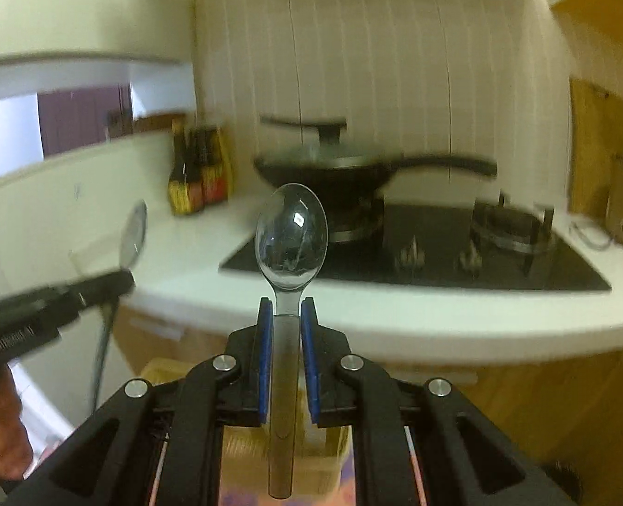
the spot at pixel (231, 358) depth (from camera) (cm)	7.7
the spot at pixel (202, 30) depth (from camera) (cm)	71.1
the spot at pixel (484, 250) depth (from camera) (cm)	46.0
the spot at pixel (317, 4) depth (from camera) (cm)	61.3
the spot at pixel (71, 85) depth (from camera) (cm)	54.5
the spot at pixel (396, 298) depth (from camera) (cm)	37.1
